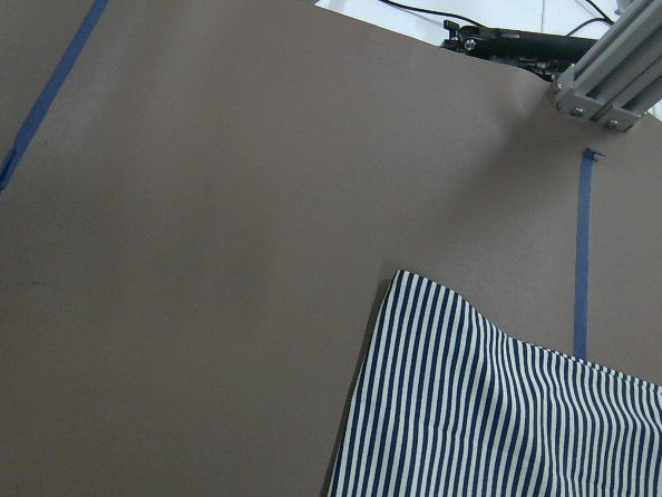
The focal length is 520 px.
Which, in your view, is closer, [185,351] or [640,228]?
[185,351]

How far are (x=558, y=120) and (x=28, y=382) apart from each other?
0.43 m

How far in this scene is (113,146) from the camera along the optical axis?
13.56 inches

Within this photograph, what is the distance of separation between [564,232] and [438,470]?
0.20 m

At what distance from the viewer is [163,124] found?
35.8 cm

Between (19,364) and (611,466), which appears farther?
(611,466)

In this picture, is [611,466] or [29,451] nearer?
[29,451]

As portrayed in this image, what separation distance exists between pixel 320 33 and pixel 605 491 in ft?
1.26

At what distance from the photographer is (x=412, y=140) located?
398 mm

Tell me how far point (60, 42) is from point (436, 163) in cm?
28.6

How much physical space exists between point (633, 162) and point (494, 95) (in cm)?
13.1

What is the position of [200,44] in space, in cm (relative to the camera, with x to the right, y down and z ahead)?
(-9.9, -15.5, 38.9)

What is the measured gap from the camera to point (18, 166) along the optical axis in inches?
12.83

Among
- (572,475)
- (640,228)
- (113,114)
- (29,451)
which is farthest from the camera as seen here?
(640,228)

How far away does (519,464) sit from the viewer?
321 mm

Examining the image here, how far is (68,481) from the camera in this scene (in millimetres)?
271

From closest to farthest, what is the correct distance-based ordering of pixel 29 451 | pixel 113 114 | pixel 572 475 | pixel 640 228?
pixel 29 451 < pixel 572 475 < pixel 113 114 < pixel 640 228

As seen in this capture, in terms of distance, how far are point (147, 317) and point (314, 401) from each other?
11.2 centimetres

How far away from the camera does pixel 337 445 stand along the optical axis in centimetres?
30.6

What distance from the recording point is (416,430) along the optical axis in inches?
12.44

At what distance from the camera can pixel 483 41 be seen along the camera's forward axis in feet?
1.71

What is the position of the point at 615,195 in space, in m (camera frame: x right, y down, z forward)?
(0.229, -0.043, 0.421)

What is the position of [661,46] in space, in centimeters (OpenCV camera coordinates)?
(22.8, -13.9, 35.8)
